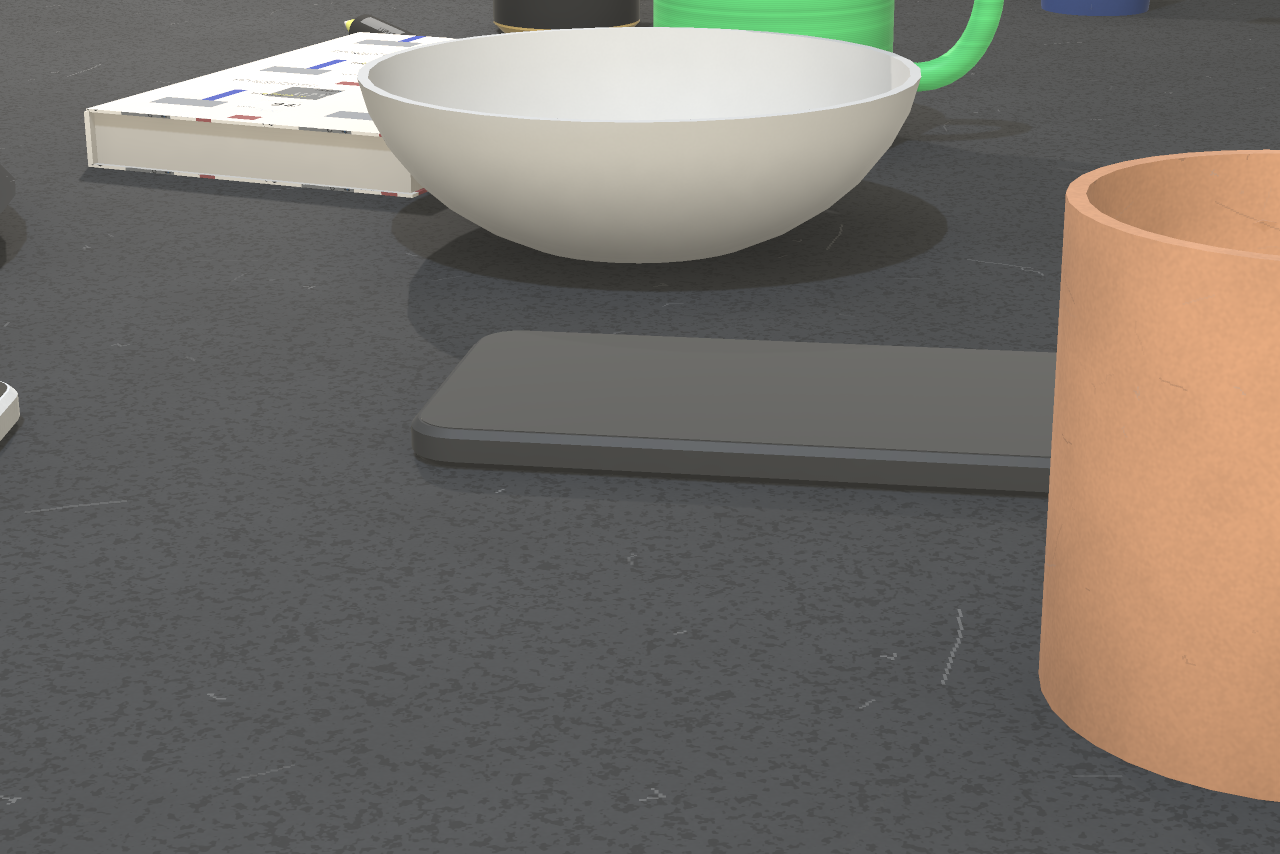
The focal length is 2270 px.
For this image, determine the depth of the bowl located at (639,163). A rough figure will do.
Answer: 22 inches
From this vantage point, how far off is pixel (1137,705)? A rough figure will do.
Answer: 13 inches
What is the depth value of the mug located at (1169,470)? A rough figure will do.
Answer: 13 inches
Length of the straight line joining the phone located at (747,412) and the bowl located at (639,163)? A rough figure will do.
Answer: 5 inches
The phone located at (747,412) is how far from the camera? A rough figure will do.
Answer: 19 inches
